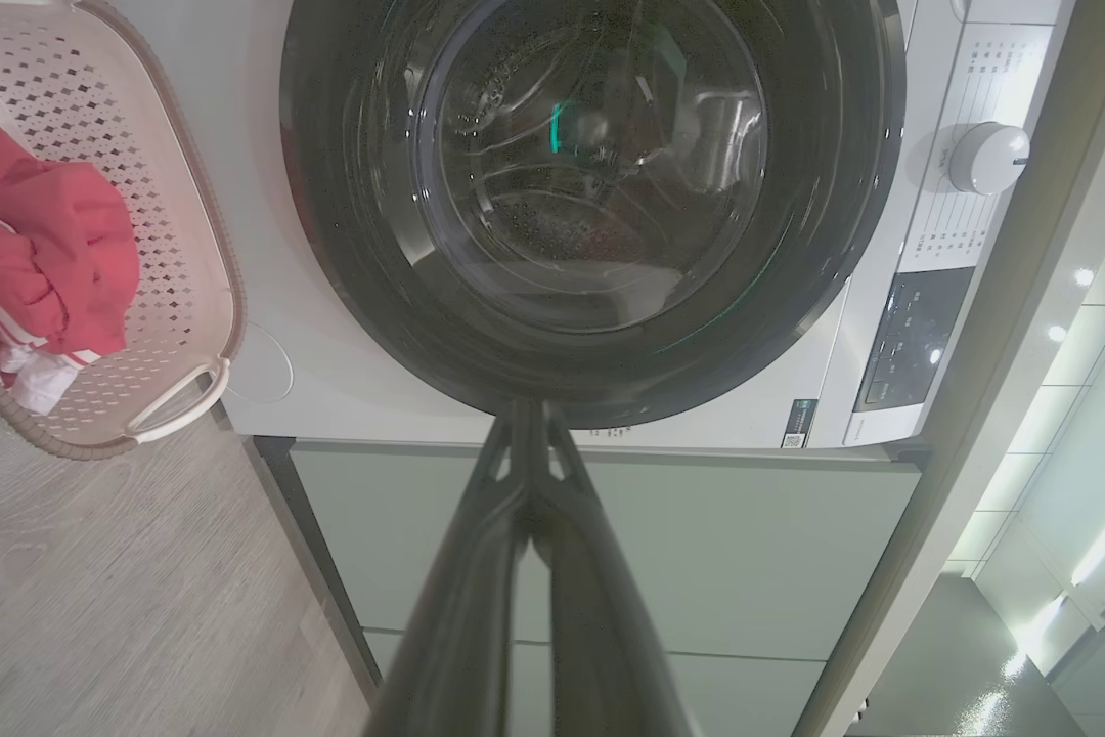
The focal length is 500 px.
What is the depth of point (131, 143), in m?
0.42
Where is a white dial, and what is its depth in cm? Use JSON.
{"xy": [987, 160], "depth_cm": 39.3}
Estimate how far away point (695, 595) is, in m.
0.75
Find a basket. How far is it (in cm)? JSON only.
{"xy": [41, 70], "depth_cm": 37.2}
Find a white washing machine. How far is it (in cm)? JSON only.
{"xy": [842, 364], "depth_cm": 51.6}
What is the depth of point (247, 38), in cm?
41.5
